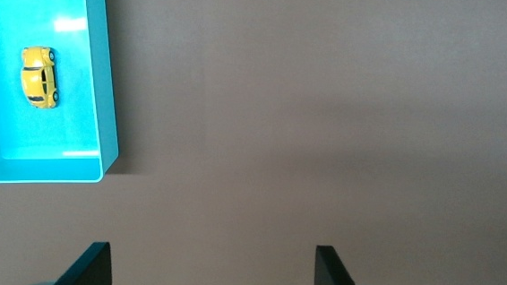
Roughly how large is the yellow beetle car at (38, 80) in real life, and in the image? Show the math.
Actual span ~ 10.2 cm
Opposite edges: (35, 47), (42, 108)
Span in pixels = sqrt((42 - 35)**2 + (108 - 47)**2) = 61 px
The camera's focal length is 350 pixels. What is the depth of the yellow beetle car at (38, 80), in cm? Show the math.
Depth = focal length * actual span / span in pixels = 350 * 10.2 / 61 = 58.5 cm
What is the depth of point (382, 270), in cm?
67.8
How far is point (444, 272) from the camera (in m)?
0.678
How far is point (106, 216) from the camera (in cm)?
66.2
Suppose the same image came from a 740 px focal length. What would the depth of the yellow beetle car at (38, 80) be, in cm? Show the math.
Depth = focal length * actual span / span in pixels = 740 * 10.2 / 61 = 123.7 cm
